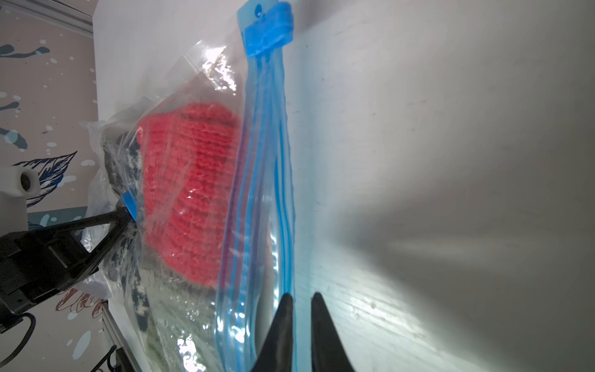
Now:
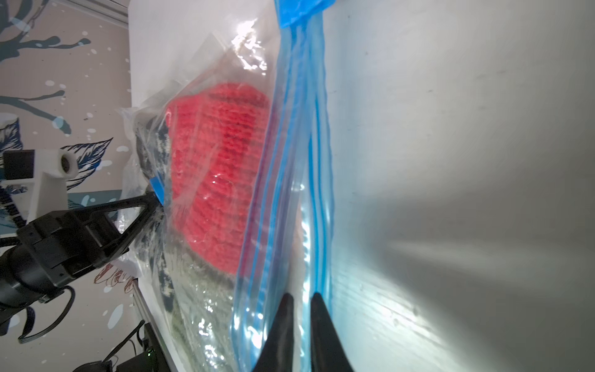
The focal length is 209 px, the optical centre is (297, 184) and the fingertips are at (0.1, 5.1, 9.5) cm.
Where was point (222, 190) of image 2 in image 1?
[195, 205]
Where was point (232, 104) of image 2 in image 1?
[204, 124]
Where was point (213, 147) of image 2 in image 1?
[186, 164]
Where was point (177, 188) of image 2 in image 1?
[150, 204]
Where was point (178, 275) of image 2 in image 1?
[156, 290]
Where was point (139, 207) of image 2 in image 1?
[109, 223]
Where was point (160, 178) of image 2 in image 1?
[133, 193]
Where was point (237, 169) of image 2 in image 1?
[209, 184]
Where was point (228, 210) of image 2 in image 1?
[202, 224]
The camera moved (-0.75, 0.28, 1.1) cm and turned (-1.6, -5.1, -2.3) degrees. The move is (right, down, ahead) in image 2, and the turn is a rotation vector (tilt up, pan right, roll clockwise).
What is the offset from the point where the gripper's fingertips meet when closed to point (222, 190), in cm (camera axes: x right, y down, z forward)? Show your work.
Same point in image 1: (195, 205)
Lens distortion: small
Without the rotation = (195, 205) rotated by (1.6, 5.1, 2.3) degrees = (217, 195)
Shift in x = 217 - 222 = -5 px, too small to triangulate
Depth ≈ 13.5 cm
Right of the camera = (x - centre x) · depth / focal length = (222 - 297) · 13.5 / 209 = -4.8 cm
Down from the camera = (y - centre y) · depth / focal length = (190 - 184) · 13.5 / 209 = 0.4 cm
Offset = (right, down, depth) - fingertips = (-4.8, 0.4, 13.5) - (0.1, 5.1, 9.5) = (-4.9, -4.7, 4.0) cm
Between the fingers? no
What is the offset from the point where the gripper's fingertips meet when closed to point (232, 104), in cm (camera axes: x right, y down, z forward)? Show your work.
Same point in image 1: (204, 124)
Lens distortion: small, but non-square pixels can throw off triangulation
Depth ≈ 12.8 cm
Right of the camera ≈ -4.0 cm
Down from the camera ≈ -4.5 cm
Offset = (right, down, depth) - fingertips = (-4.0, -4.5, 12.8) - (0.1, 5.1, 9.5) = (-4.1, -9.6, 3.3) cm
Between the fingers? no
